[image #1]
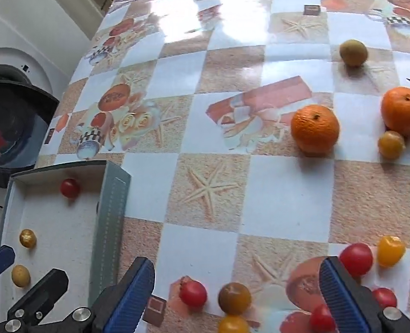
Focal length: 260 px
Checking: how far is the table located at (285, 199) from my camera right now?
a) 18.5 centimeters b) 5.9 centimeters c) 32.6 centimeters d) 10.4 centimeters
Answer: a) 18.5 centimeters
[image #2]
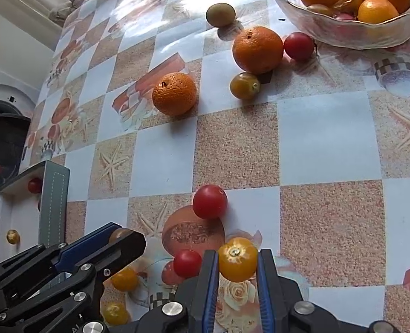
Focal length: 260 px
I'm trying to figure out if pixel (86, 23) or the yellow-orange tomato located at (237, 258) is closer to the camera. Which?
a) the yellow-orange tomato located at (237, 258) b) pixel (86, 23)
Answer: a) the yellow-orange tomato located at (237, 258)
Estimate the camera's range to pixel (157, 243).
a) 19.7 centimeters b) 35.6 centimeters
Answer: a) 19.7 centimeters
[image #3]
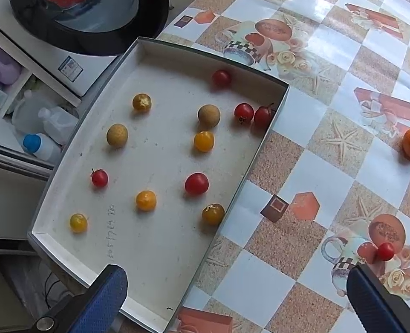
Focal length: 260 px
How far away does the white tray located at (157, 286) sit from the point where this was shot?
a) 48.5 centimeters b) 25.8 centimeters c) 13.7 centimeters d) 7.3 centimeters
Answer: b) 25.8 centimeters
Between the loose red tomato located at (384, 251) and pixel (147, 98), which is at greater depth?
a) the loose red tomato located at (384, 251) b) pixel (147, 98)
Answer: b) pixel (147, 98)
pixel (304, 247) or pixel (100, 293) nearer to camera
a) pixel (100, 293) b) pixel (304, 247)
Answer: a) pixel (100, 293)
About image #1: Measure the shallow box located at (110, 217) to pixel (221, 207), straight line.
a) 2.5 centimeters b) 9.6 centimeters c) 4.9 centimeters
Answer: b) 9.6 centimeters
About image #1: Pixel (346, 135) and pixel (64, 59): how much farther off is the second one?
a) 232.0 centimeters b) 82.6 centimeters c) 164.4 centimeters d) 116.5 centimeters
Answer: b) 82.6 centimeters
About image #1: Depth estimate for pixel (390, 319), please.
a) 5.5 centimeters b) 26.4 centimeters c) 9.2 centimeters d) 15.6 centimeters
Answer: a) 5.5 centimeters
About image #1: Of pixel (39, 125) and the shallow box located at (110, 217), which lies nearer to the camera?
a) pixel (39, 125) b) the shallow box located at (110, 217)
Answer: b) the shallow box located at (110, 217)
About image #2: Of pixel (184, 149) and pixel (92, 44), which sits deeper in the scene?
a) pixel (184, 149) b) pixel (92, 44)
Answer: b) pixel (92, 44)
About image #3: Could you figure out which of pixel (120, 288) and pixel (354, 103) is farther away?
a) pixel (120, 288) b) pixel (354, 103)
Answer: b) pixel (354, 103)
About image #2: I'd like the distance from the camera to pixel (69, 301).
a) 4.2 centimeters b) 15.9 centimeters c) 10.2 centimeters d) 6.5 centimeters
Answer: c) 10.2 centimeters
